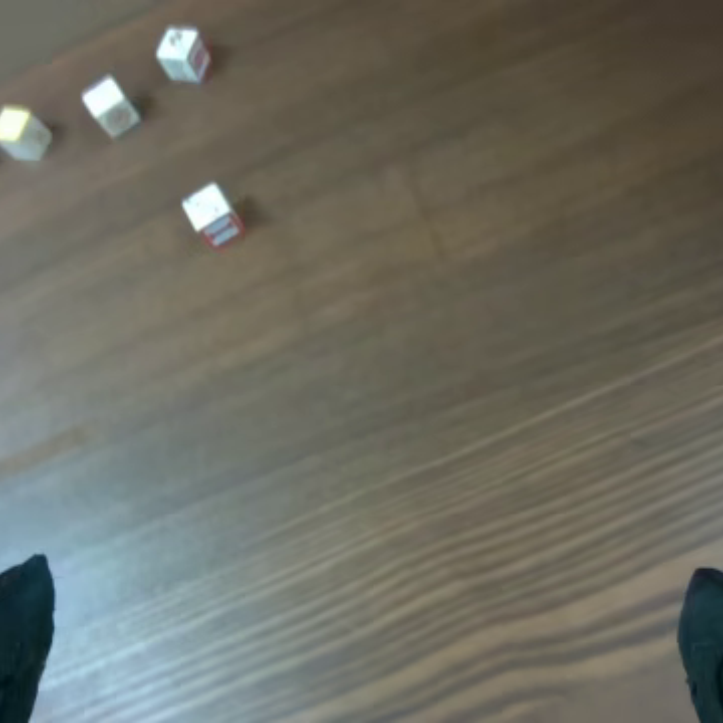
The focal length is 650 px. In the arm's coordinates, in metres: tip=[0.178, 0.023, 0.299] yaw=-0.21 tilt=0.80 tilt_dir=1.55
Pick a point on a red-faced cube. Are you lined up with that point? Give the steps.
Red-faced cube: at (209, 211)
Going straight down, the gripper lands at: (467, 600)
Gap right in the image ≈ -0.175 m
Gap up in the image ≈ 0.264 m
Image right, in the arm's axes = (cos(yaw), sin(yaw)) = (cos(-0.21), sin(-0.21)) = (0.978, -0.208)
Image up, in the arm's axes = (-sin(yaw), cos(yaw)) = (0.208, 0.978)
Move = gap right × image right + gap up × image up = -0.175 × (0.978, -0.208) + 0.264 × (0.208, 0.978) = (-0.116, 0.295) m
Target = tip + move = (0.178, 0.023) + (-0.116, 0.295) = (0.062, 0.318) m
Distance to move = √((-0.116)² + 0.295²) = 0.317 m
Lined up (within 0.02 m)? 0.317 ≥ 0.02, so no
